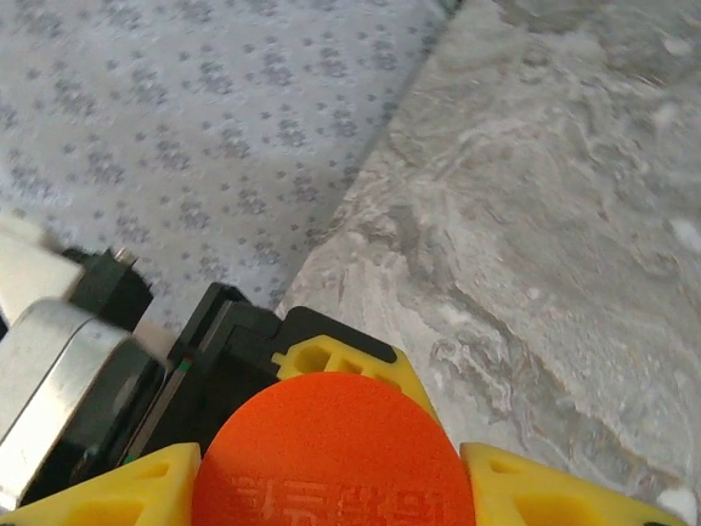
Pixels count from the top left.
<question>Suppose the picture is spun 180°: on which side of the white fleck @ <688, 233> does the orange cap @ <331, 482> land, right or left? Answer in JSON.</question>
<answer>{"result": "right"}</answer>
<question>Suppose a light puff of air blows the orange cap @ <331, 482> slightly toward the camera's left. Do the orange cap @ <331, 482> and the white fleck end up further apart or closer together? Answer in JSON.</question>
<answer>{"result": "further apart"}</answer>
